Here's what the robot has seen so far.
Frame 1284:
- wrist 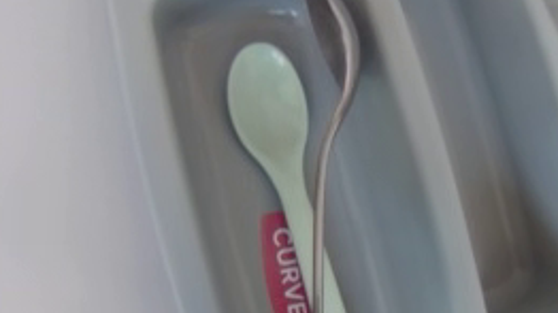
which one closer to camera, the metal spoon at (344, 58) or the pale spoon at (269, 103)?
The metal spoon.
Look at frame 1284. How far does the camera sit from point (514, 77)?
About 13.7 centimetres.
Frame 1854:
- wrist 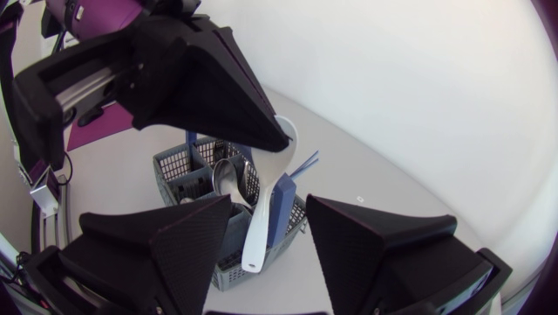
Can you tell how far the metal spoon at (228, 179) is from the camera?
About 23.0 centimetres.
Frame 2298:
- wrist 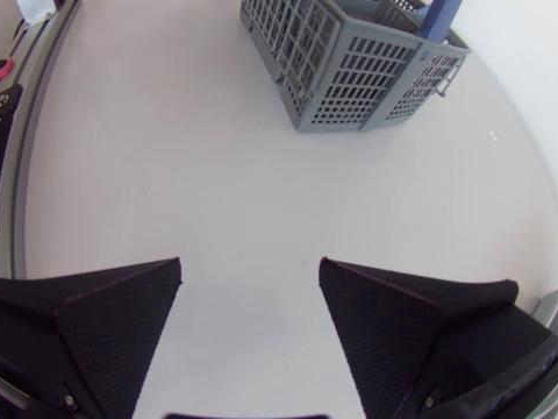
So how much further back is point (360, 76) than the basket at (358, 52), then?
About 2.6 centimetres.
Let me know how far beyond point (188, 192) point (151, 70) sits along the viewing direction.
About 3.3 centimetres.
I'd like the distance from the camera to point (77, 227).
About 15.6 centimetres.
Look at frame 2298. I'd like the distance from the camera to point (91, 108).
About 19.0 centimetres.
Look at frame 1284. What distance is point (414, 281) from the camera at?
About 12.7 centimetres.
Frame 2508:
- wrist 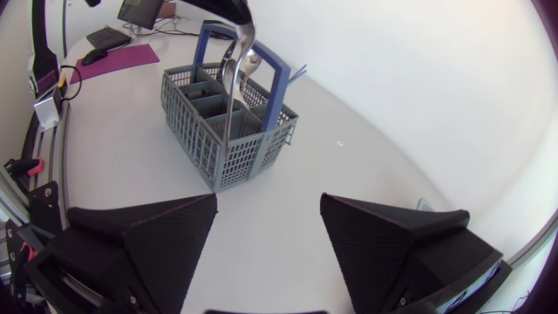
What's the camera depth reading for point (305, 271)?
About 24.9 centimetres.
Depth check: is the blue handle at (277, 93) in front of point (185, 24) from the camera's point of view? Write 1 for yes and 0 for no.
1
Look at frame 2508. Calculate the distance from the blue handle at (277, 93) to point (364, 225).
About 19.1 centimetres.
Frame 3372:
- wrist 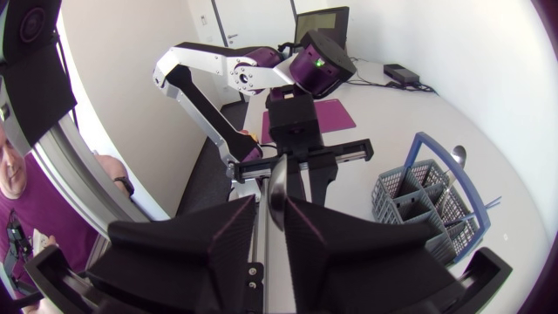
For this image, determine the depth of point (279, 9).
About 212.5 centimetres.
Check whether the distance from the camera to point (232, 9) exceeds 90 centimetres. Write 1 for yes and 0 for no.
1
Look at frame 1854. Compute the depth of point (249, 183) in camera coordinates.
About 33.5 centimetres.
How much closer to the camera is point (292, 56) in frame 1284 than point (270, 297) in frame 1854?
8.6 centimetres.
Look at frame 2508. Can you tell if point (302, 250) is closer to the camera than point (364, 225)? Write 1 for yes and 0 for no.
0
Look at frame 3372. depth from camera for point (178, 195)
About 153.6 centimetres.
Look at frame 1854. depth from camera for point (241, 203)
About 24.4 centimetres.
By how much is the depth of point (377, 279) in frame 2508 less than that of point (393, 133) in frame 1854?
53.4 centimetres.
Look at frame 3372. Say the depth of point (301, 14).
About 112.5 centimetres.
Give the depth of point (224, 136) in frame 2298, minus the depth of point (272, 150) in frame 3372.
-46.1 centimetres.
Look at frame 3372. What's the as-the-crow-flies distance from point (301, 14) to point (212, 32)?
About 167.1 centimetres.
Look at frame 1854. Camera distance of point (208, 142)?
About 34.7 centimetres.
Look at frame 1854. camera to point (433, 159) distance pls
About 49.2 centimetres.
